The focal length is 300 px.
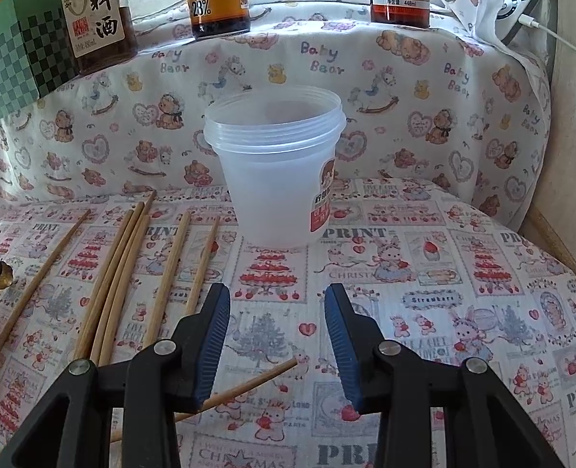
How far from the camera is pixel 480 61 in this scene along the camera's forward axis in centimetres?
19.1

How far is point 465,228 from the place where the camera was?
0.233 m

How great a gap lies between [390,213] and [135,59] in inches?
10.75

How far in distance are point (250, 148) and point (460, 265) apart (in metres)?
0.176

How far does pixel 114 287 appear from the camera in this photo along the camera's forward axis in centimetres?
19.8

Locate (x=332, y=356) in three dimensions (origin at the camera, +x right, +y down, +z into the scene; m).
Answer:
(0.026, 0.071, 0.161)

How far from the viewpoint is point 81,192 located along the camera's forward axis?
305 mm

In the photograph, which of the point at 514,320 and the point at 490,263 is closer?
the point at 514,320

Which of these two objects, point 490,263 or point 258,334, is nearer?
point 258,334

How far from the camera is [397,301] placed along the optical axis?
185mm

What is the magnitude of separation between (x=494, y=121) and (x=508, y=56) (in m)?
0.071

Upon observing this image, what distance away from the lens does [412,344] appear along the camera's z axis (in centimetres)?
16.0

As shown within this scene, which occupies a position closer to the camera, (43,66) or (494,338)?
(494,338)

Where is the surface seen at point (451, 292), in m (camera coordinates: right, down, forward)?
(0.115, 0.043, 0.184)

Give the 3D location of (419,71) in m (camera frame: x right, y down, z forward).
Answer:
(0.117, -0.140, 0.215)

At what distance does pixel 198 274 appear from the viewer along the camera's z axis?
0.206 metres

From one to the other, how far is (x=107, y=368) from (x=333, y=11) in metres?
0.367

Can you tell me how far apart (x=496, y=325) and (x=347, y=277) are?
4.52 inches

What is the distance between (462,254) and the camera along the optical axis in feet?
0.688

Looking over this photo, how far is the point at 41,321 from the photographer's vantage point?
0.176 metres

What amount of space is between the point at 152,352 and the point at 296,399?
0.099 meters
